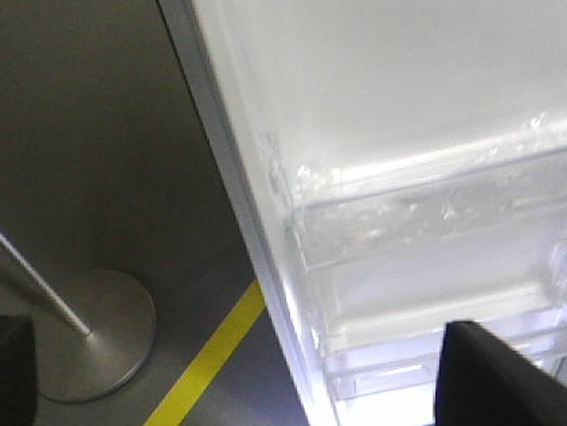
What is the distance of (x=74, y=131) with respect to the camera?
1670 mm

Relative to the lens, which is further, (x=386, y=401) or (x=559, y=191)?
(x=386, y=401)

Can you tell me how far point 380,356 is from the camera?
0.702m

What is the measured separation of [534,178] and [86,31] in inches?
67.13

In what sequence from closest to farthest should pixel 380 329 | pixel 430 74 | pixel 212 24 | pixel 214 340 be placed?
pixel 212 24 → pixel 430 74 → pixel 380 329 → pixel 214 340

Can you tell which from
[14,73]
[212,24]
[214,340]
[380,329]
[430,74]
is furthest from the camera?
[14,73]

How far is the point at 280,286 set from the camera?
1.941 ft

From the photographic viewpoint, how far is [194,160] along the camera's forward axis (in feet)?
5.033

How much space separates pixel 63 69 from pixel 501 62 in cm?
158.2

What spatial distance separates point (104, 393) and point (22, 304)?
0.951ft

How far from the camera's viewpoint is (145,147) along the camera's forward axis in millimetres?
1581

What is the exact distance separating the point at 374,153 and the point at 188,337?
2.703 ft

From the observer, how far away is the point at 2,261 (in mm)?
1422

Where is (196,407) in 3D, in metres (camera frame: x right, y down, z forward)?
(-0.153, 0.345, 1.180)

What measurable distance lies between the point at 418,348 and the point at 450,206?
28.4 centimetres

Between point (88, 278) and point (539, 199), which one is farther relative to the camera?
point (88, 278)

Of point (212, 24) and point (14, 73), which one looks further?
point (14, 73)

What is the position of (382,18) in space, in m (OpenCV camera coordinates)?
(0.063, -0.125, 0.432)

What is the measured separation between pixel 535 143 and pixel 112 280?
986mm

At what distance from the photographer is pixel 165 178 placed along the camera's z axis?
4.965ft

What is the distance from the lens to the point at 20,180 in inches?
62.95

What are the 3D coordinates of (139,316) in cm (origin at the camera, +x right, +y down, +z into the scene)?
(-27.6, 20.0, 127.2)

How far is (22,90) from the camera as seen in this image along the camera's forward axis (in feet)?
5.973
